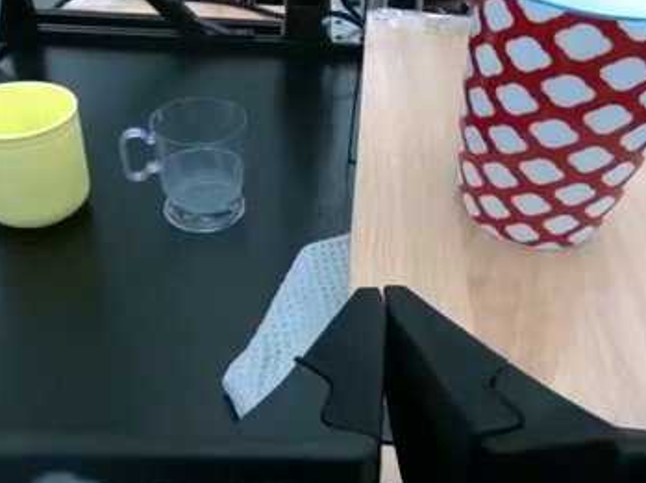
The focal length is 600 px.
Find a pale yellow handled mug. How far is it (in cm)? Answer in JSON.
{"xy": [15, 119], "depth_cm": 46.5}
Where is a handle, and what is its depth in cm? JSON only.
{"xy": [136, 132], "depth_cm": 45.1}
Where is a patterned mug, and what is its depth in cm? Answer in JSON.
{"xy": [591, 26], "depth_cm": 19.0}
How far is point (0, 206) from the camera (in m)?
0.45
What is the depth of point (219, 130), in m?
0.49
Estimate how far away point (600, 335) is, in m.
0.22
